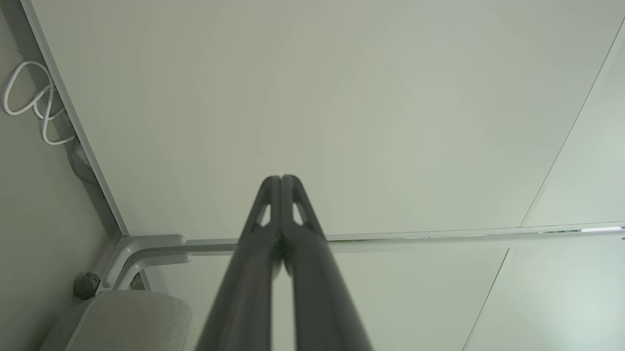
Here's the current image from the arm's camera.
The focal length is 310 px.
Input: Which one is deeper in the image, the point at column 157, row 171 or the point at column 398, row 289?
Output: Ranking the point at column 398, row 289 and the point at column 157, row 171 by depth, the farther comes out as the point at column 398, row 289.
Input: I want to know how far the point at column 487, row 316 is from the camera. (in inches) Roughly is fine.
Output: Relative to the camera, the point at column 487, row 316 sits at a depth of 46 in.
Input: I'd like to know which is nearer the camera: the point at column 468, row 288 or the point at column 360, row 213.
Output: Of the point at column 468, row 288 and the point at column 360, row 213, the camera is closer to the point at column 360, row 213.
